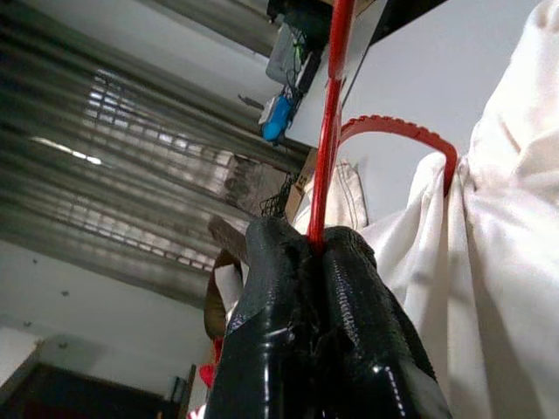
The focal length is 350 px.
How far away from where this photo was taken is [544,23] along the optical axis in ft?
0.627

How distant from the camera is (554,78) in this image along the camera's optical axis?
0.170 m

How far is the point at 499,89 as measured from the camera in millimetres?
197

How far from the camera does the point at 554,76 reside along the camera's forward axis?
0.171m

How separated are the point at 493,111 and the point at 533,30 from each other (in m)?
0.049

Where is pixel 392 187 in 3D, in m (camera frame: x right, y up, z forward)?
(0.121, 0.021, 0.377)

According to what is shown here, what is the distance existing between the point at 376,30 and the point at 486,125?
57.0 cm

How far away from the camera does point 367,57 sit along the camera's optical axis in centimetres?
66.0

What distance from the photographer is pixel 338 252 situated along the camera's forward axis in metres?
0.080

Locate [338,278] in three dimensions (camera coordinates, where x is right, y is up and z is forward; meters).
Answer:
(0.012, -0.015, 0.072)

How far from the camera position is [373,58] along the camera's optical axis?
620 mm

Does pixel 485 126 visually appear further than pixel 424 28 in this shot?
No

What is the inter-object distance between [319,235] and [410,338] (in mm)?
32

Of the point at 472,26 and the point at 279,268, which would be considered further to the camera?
the point at 472,26

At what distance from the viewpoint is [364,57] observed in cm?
68.5

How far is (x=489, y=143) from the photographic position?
186 mm

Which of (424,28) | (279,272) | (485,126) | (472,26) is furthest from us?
(424,28)

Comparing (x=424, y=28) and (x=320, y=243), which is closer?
(x=320, y=243)

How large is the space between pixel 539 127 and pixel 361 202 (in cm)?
27.6

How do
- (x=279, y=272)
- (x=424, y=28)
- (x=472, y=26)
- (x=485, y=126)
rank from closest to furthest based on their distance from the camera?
(x=279, y=272), (x=485, y=126), (x=472, y=26), (x=424, y=28)

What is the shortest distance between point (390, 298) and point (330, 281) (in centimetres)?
1.2

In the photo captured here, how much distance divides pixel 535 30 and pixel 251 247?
21.0 centimetres

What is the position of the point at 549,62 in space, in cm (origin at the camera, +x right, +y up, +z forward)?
(13.5, 7.2, 17.6)
